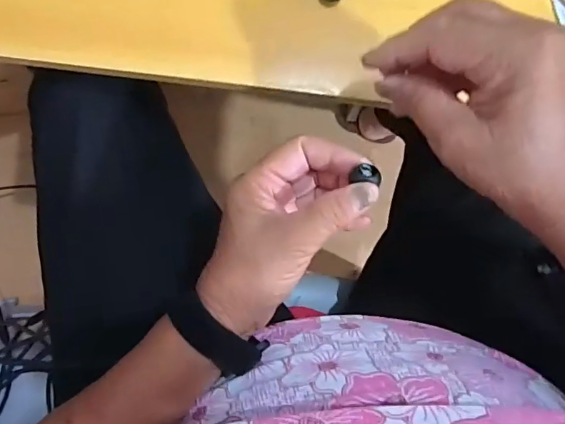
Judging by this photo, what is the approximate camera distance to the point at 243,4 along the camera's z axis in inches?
14.54

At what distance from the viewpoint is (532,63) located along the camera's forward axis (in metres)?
0.26

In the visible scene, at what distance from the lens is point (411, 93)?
0.958ft

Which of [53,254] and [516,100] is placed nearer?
[516,100]

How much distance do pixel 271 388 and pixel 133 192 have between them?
21.8cm

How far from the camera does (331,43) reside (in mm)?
379

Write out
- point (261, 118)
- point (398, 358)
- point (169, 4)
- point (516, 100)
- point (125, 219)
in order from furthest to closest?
point (261, 118), point (125, 219), point (169, 4), point (398, 358), point (516, 100)

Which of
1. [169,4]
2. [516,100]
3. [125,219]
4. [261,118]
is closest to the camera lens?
[516,100]

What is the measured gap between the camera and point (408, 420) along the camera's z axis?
24.1cm

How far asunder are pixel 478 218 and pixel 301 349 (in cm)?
14.5

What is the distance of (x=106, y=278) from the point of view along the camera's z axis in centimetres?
39.7

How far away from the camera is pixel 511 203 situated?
11.19 inches

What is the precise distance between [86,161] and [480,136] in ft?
0.92

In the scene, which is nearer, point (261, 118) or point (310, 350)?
point (310, 350)

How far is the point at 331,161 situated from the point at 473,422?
0.16 meters

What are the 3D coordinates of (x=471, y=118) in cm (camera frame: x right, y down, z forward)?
(9.3, -4.5, 27.5)

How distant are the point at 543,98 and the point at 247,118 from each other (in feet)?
2.02

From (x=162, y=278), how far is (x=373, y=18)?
0.882 feet

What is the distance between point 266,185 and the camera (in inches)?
11.62

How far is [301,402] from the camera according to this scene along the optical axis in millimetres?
275

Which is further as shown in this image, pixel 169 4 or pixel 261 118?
pixel 261 118

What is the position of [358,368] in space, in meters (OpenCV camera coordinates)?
(0.044, 0.096, 0.294)

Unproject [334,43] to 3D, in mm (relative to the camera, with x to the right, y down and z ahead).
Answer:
(33, -120, 379)
